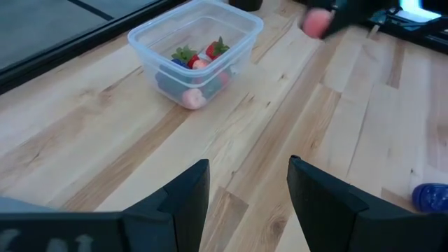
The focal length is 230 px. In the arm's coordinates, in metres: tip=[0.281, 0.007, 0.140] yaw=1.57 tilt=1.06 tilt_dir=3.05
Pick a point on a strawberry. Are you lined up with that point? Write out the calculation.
Strawberry: pixel (217, 48)
Going straight down, the gripper lands at: (213, 244)
Offset right in the picture: about -0.006 m
Offset up in the picture: about 0.293 m
Picture right, in the arm's axes = (cos(yaw), sin(yaw)) = (cos(1.57), sin(1.57)) = (0.001, 1.000)
Picture up, in the arm's axes = (-sin(yaw), cos(yaw)) = (-1.000, 0.001)
Move = offset right * picture right + offset up * picture up = -0.006 * (0.001, 1.000) + 0.293 * (-1.000, 0.001) = (-0.293, -0.006) m
Target = tip + move = (0.281, 0.007) + (-0.293, -0.006) = (-0.012, 0.001) m
Distance to move = sqrt((-0.293)^2 + (-0.006)^2) = 0.293 m
Lined up (within 0.02 m)? 0.293 >= 0.02, so no
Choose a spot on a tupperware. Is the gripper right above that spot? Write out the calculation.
Tupperware: pixel (204, 20)
Going straight down, the gripper lands at: (213, 244)
Offset right in the picture: about -0.032 m
Offset up in the picture: about 0.326 m
Picture right, in the arm's axes = (cos(yaw), sin(yaw)) = (cos(1.57), sin(1.57)) = (0.001, 1.000)
Picture up, in the arm's axes = (-sin(yaw), cos(yaw)) = (-1.000, 0.001)
Move = offset right * picture right + offset up * picture up = -0.032 * (0.001, 1.000) + 0.326 * (-1.000, 0.001) = (-0.326, -0.032) m
Target = tip + move = (0.281, 0.007) + (-0.326, -0.032) = (-0.045, -0.025) m
Distance to move = sqrt((-0.326)^2 + (-0.032)^2) = 0.328 m
Lined up (within 0.02 m)? 0.328 >= 0.02, so no
